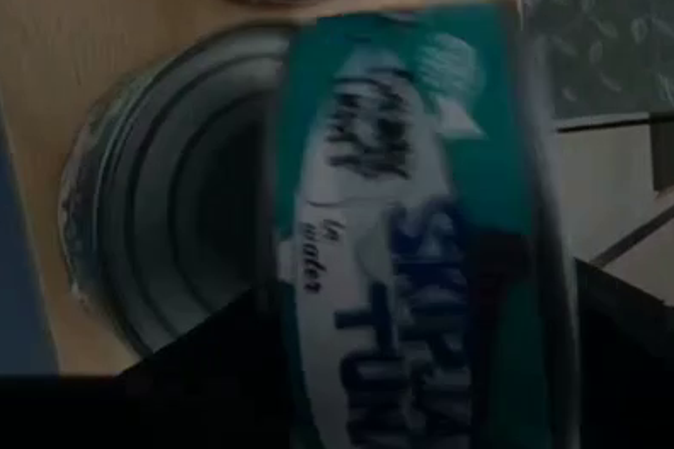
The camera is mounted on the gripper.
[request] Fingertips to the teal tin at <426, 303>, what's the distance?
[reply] 4 cm
